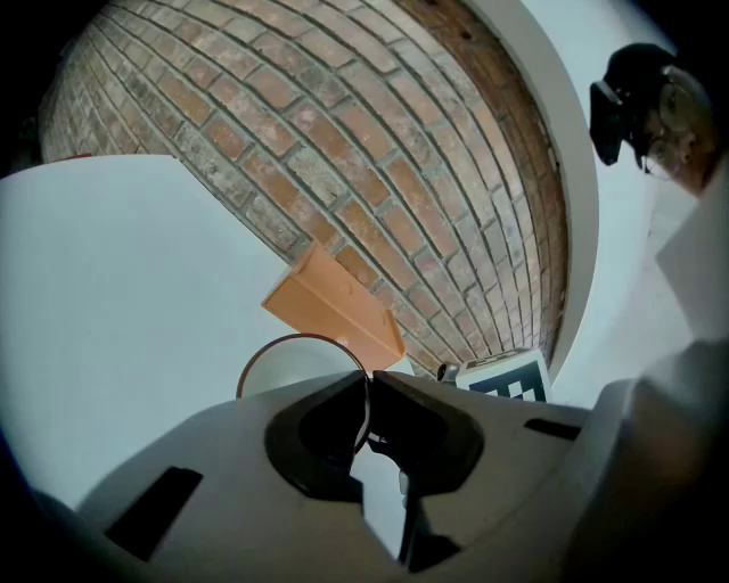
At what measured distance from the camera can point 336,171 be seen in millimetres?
250

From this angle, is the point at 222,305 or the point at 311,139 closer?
the point at 222,305

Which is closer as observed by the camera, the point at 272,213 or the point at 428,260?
the point at 272,213

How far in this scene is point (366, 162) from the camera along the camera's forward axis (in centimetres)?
24.8

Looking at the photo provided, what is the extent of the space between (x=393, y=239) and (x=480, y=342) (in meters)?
0.501

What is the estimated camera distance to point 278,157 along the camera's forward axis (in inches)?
8.79

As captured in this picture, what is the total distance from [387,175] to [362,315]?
0.242 meters

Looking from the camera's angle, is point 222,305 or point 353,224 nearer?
point 222,305

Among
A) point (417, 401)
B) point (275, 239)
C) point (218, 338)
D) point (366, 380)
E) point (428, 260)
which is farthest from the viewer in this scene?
point (428, 260)

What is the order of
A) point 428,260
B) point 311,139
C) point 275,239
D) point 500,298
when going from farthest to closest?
point 500,298
point 428,260
point 275,239
point 311,139

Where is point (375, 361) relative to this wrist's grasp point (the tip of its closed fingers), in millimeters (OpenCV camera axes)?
(7, 73, 172)

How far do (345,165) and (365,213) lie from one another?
88mm

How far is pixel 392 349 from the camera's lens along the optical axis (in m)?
0.280

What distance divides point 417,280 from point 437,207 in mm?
159

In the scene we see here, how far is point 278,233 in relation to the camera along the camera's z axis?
0.938 feet

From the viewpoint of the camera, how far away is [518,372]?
3.06 inches

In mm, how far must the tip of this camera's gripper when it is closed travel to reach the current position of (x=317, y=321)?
137

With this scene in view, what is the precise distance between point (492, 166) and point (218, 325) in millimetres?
514

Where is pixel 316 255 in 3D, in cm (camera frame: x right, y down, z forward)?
(-8.1, -5.2, 26.8)

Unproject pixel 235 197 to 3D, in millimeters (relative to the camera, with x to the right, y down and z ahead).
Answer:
(-232, -160, 240)

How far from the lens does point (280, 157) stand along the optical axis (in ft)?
0.735

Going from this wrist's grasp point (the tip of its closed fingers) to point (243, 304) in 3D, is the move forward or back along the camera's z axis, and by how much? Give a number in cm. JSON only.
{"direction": "forward", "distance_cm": 7.0}

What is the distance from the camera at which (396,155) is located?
246 mm

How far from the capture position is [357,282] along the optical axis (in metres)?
0.341

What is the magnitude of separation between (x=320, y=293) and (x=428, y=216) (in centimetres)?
24.7

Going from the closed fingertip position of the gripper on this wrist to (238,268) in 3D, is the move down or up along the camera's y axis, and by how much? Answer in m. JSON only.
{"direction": "up", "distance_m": 0.081}

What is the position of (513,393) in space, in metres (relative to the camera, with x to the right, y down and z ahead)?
(0.089, 0.064, 0.076)
